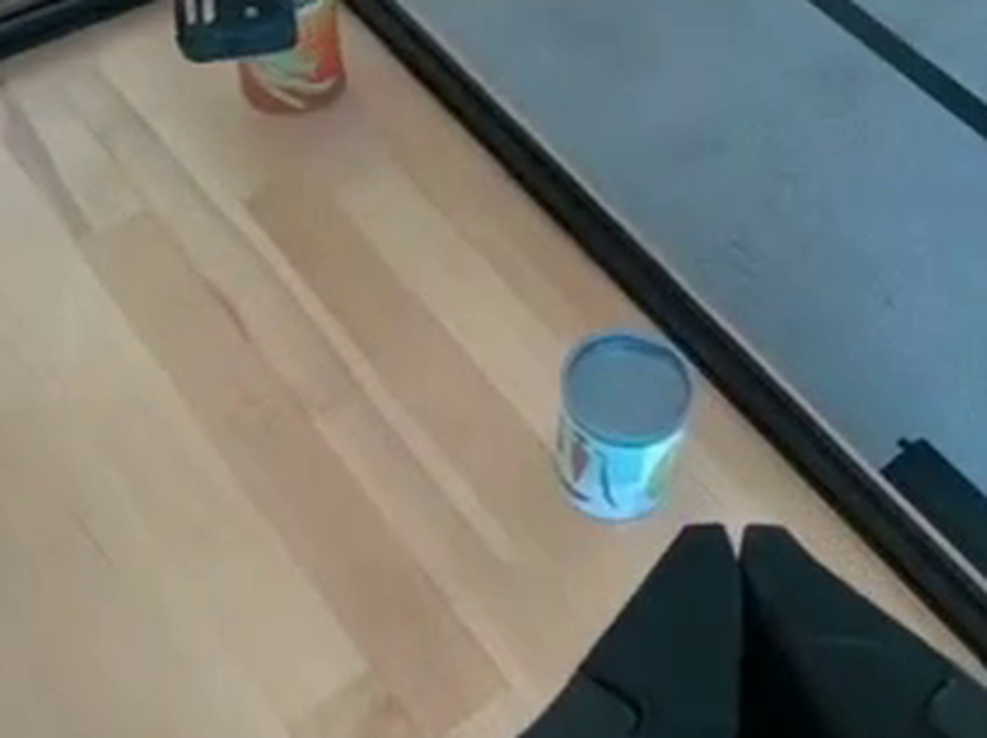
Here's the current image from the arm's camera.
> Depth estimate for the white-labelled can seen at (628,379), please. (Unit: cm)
55.1 centimetres
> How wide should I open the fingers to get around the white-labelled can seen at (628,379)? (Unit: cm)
5.8 centimetres
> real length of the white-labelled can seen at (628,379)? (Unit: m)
0.098 metres
